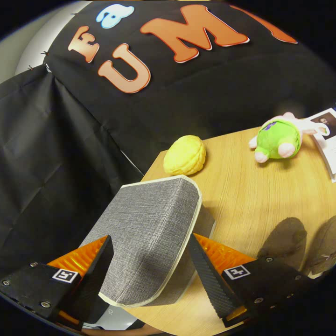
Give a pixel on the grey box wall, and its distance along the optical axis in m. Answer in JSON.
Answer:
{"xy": [206, 223], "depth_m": 0.298}

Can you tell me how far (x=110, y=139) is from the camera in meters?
0.941

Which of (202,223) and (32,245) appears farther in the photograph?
(32,245)

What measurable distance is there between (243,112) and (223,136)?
0.154 metres

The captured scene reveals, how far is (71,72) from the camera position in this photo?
0.657 metres

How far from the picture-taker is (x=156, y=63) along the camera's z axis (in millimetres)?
519

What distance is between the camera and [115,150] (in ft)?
3.128

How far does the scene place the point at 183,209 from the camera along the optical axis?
0.231m

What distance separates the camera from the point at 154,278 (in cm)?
15.7

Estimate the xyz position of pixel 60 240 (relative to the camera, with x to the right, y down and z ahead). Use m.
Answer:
(-0.619, 0.493, 0.634)

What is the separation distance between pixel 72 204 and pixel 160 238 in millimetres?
785

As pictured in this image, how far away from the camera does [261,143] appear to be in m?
0.339

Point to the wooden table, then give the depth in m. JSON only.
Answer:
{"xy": [249, 196], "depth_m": 0.339}

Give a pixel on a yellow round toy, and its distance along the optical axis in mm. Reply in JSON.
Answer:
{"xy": [184, 155], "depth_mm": 501}

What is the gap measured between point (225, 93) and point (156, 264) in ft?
2.159

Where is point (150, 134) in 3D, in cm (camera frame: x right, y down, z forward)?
(-9.9, -22.5, 87.5)

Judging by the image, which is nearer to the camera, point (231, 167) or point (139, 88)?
point (231, 167)

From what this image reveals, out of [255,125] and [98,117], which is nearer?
[255,125]

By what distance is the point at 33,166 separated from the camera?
2.038ft

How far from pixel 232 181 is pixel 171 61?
577mm
